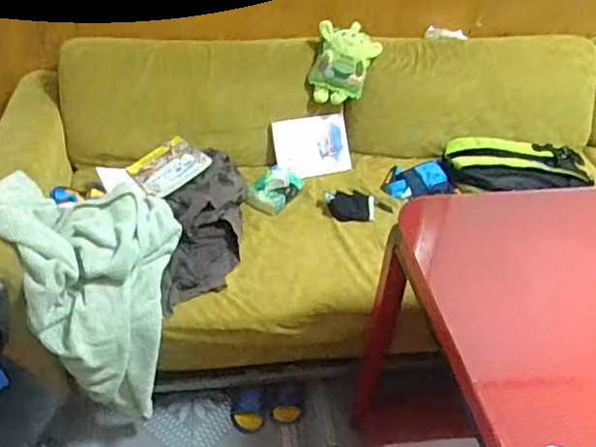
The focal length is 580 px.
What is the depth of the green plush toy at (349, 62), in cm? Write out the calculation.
Edge pixels: (330, 21), (330, 103)
Real size ≈ 24.5 cm
Size in pixels = 103 − 21 = 82 px
Depth = focal length × real size ÷ size in pixels = 580 × 24.5 ÷ 82 = 173.3 cm
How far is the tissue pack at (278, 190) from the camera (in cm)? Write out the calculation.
Edge pixels: (254, 208), (292, 171)
Real size ≈ 14.7 cm
Size in pixels = √((292 − 254)² + (208 − 171)²) = 53 px
Depth = focal length × real size ÷ size in pixels = 580 × 14.7 ÷ 53 = 160.9 cm
